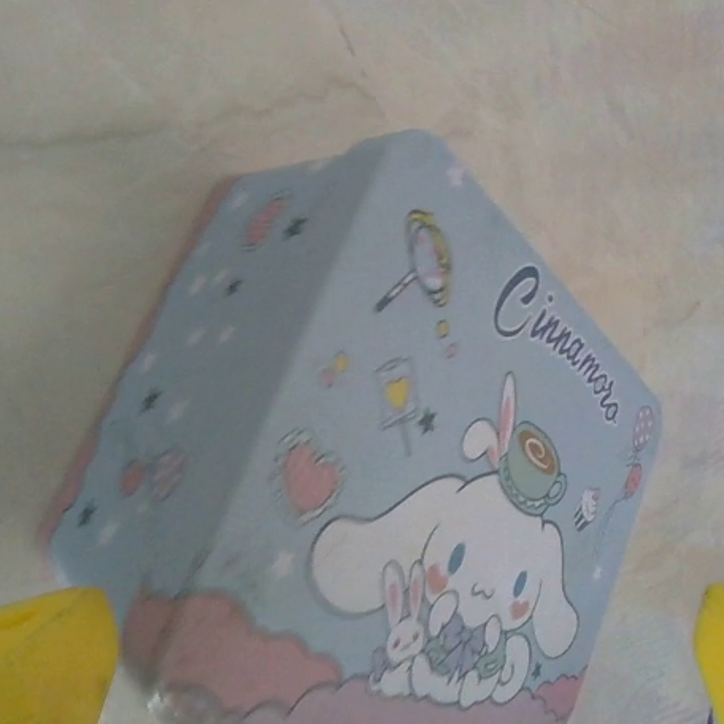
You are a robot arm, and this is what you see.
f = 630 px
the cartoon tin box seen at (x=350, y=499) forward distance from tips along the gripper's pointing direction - 0.039 meters
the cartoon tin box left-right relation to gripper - left
